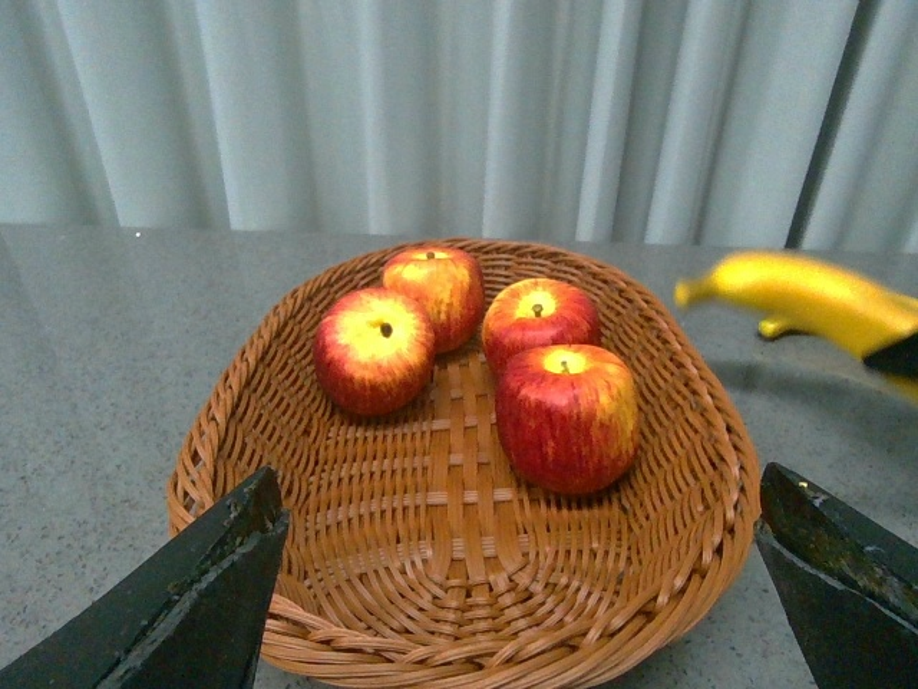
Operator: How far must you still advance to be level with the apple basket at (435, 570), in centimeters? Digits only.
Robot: 8.8
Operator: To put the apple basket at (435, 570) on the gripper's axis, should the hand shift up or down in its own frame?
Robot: down
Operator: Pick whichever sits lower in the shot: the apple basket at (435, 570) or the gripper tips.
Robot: the apple basket at (435, 570)
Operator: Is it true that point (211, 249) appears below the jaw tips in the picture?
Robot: no
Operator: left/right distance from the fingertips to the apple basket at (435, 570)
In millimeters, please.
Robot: left by 19
